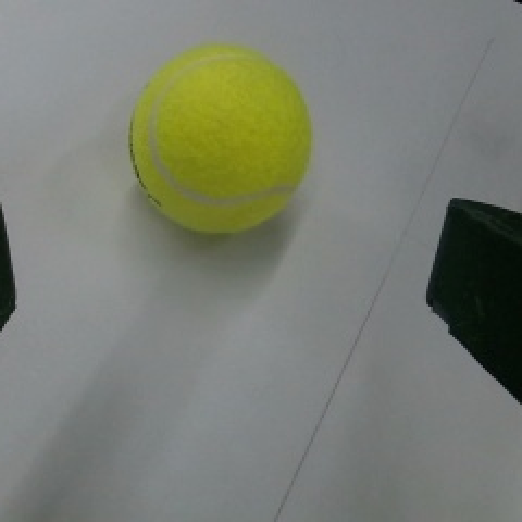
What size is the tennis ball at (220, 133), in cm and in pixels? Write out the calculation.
Physical size ≈ 6.2 cm
Edge pixels: (220, 44), (220, 231)
Apparent size = 231 - 44 = 187 px
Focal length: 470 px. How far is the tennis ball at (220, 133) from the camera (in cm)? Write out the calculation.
Distance from the camera = focal length * physical size / apparent size = 470 * 6.2 / 187 = 15.6 cm
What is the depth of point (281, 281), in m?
0.188
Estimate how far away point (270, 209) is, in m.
0.166
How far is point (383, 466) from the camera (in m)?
0.159
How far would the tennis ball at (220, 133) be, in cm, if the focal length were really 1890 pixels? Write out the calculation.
Distance from the camera = focal length * physical size / apparent size = 1890 * 6.2 / 187 = 62.7 cm
